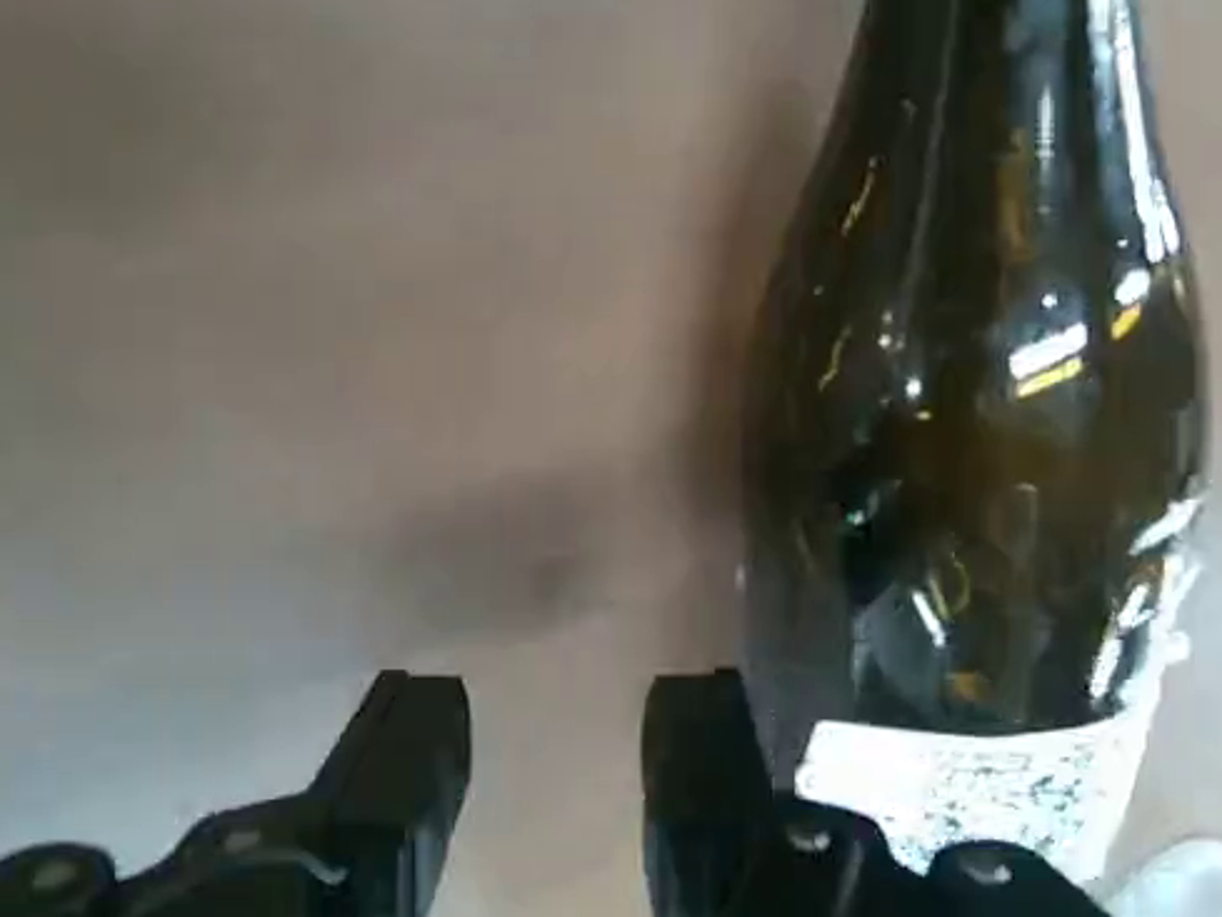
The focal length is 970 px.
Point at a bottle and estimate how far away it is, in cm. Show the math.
Position in the image: (978, 418)
Edges: (754, 335), (1199, 342)
Size in pixels = sqrt((1199 - 754)^2 + (342 - 335)^2) = 445 px
Real size ≈ 7.3 cm
Distance from the camera = focal length * real size / size in pixels = 970 * 7.3 / 445 = 15.9 cm
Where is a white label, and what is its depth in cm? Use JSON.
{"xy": [1050, 793], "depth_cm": 17.7}
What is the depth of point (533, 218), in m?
0.174
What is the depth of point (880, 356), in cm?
15.4
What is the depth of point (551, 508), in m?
0.204
